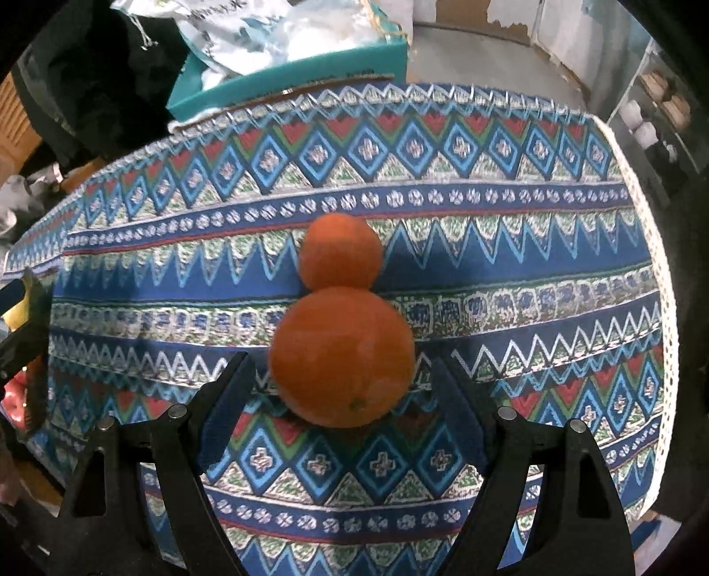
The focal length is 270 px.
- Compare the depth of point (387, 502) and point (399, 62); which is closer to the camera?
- point (387, 502)
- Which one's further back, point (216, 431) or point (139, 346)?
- point (139, 346)
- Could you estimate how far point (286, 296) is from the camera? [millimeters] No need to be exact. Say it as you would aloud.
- one hundred sixty-eight millimetres
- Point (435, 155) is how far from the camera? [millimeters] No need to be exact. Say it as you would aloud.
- one hundred seventy-three millimetres
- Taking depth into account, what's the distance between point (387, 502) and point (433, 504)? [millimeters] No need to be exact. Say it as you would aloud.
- twenty-eight millimetres
